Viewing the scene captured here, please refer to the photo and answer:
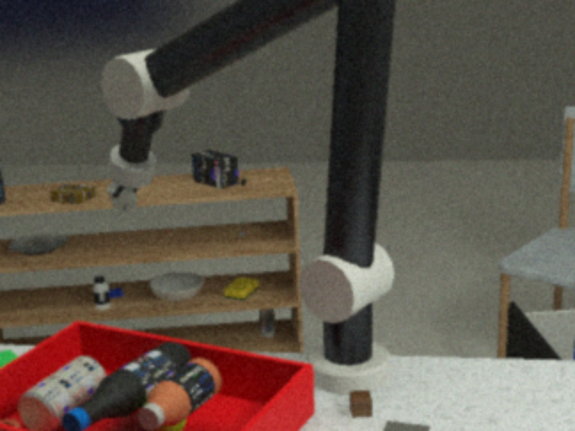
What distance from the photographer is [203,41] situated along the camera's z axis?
1311 mm

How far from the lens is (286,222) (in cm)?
267.3

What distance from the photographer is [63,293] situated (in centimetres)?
263.7

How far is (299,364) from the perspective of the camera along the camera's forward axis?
4.098 feet

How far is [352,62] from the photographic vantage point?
118.3 centimetres

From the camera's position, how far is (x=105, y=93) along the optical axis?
4.697ft
